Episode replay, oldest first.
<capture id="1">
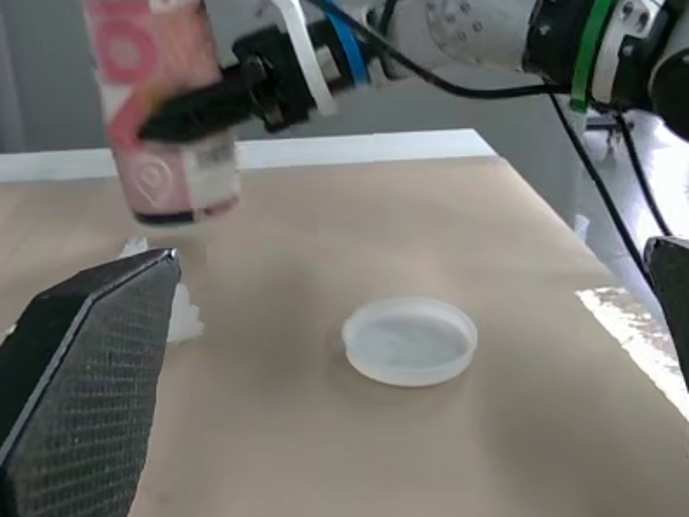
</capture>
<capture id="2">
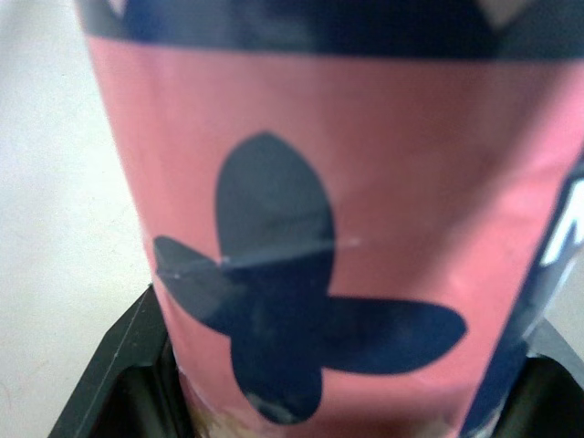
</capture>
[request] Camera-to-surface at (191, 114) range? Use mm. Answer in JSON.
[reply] {"result_mm": 52}
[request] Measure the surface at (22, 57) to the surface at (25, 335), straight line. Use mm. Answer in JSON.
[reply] {"result_mm": 123}
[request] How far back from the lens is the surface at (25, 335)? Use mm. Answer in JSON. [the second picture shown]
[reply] {"result_mm": 111}
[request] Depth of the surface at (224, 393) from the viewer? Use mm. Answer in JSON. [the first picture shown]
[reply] {"result_mm": 328}
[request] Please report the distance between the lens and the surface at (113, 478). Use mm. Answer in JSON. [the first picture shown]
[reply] {"result_mm": 78}
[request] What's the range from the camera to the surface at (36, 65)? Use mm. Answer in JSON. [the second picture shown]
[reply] {"result_mm": 156}
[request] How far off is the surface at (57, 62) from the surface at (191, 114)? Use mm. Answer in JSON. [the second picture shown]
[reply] {"result_mm": 149}
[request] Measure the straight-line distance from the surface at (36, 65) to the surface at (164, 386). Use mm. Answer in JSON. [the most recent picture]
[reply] {"result_mm": 161}
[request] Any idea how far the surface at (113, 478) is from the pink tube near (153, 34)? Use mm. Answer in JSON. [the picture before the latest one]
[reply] {"result_mm": 352}
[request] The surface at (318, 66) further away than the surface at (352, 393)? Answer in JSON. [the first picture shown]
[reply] {"result": true}
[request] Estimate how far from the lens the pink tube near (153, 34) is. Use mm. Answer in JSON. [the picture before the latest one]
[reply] {"result_mm": 384}
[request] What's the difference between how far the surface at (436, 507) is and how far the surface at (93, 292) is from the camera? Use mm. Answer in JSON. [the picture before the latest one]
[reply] {"result_mm": 182}
